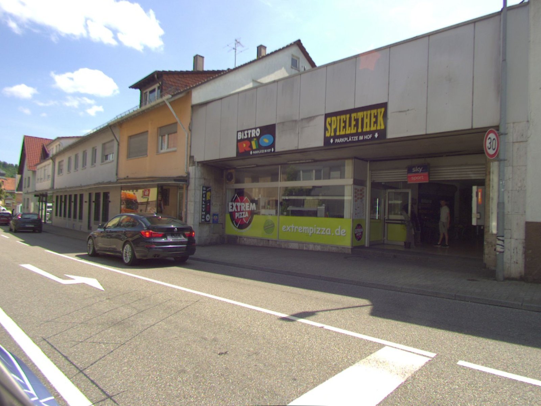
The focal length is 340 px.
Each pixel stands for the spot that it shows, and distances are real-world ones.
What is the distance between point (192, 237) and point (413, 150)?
270 inches

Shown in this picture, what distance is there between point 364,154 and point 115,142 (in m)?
16.6

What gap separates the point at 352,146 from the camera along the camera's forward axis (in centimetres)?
999

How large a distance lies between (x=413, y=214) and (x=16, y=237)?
23227mm

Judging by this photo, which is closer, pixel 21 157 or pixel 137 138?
pixel 137 138

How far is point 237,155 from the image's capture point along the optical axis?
13111 millimetres

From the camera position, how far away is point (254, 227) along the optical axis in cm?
1429

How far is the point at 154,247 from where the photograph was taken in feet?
29.5

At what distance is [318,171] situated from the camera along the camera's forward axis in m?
15.1

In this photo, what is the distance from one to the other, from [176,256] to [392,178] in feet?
24.0

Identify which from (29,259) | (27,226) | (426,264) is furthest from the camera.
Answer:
(27,226)

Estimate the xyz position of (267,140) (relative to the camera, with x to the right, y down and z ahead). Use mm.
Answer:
(-75, -2165, 12017)

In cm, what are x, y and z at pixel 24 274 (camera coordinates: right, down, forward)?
(-569, 162, 813)

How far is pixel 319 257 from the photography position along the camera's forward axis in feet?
35.3

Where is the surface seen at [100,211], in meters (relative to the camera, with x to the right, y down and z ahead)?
(-11.15, 0.52, 22.81)

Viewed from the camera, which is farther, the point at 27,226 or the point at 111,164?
the point at 27,226

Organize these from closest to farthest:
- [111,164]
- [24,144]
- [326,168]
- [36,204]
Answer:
[326,168], [111,164], [36,204], [24,144]

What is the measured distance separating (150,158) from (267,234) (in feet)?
26.6

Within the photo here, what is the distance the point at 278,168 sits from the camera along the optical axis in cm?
1458

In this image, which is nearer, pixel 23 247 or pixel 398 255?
pixel 398 255

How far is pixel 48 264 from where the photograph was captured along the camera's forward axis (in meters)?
9.97

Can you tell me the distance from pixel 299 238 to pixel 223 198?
478cm

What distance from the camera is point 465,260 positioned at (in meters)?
8.87
